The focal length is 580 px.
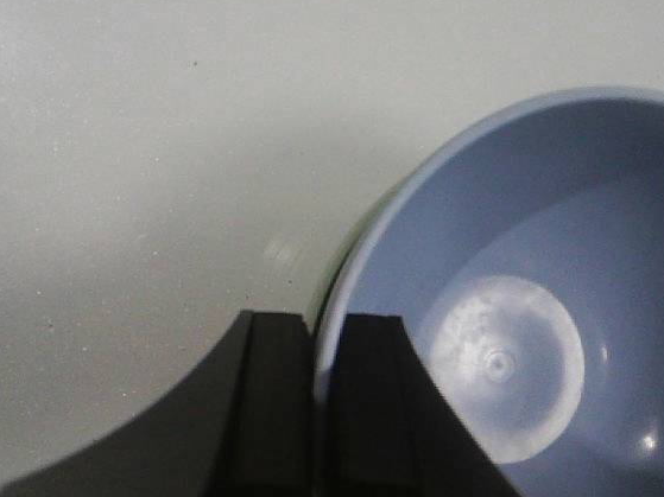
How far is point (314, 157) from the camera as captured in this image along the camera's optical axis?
0.654 feet

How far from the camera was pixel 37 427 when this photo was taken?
0.599ft

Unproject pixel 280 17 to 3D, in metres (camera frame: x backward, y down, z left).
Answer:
(-0.200, -0.080, 0.018)

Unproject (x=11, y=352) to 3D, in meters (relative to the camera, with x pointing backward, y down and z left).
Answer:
(-0.181, 0.032, 0.099)

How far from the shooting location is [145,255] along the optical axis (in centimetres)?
19.0

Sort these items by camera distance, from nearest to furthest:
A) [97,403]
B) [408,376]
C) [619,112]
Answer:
1. [408,376]
2. [619,112]
3. [97,403]

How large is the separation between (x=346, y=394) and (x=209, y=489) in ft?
0.096

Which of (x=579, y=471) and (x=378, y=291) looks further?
(x=579, y=471)

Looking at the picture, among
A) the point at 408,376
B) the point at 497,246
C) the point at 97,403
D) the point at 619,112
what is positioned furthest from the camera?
the point at 97,403

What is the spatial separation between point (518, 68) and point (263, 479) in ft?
0.624

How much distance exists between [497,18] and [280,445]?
19.0 centimetres

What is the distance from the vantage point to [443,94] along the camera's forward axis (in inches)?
8.29

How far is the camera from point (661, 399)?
0.171 meters

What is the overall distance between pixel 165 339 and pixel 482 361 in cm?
10.0

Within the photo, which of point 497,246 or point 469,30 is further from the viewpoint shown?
point 469,30

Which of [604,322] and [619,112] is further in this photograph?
[604,322]

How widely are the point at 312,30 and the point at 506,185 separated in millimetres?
96

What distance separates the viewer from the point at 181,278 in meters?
0.192

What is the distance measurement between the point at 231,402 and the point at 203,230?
0.387 ft

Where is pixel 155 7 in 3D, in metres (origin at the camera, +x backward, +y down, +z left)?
(-0.192, -0.081, 0.059)

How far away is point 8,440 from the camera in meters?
0.181

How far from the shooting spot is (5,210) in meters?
0.182

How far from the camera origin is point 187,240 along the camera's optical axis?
192 millimetres
